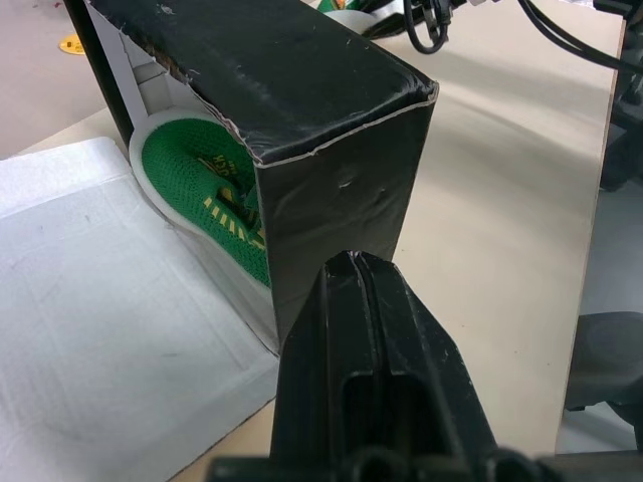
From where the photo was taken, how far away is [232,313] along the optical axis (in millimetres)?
201

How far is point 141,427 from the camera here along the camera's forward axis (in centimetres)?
16.3

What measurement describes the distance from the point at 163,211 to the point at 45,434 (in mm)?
114

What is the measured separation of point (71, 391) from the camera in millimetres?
169

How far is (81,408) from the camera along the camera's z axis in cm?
16.5

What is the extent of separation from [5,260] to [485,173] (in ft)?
1.03

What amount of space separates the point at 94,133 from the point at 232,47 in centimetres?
20.7

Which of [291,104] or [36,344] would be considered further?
[36,344]

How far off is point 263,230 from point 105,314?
0.426 feet

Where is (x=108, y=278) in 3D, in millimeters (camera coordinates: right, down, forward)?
(-112, 19, 206)

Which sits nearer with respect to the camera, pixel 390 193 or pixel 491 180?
pixel 390 193

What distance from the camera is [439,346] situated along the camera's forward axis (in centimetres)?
6.5

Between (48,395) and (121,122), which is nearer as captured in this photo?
(48,395)

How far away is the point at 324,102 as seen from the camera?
0.344 feet

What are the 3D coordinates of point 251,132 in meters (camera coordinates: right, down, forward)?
(-0.017, -0.027, 0.095)

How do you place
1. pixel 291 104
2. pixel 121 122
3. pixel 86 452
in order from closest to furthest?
pixel 291 104 → pixel 86 452 → pixel 121 122

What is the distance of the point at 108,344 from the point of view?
0.18m

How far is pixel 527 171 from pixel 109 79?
29.7 centimetres

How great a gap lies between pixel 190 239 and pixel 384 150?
0.482ft

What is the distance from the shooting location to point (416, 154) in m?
0.13

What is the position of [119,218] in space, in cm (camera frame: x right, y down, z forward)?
(-11.9, -1.4, 23.1)

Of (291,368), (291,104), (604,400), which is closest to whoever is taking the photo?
(291,368)

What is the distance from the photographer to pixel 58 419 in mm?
162
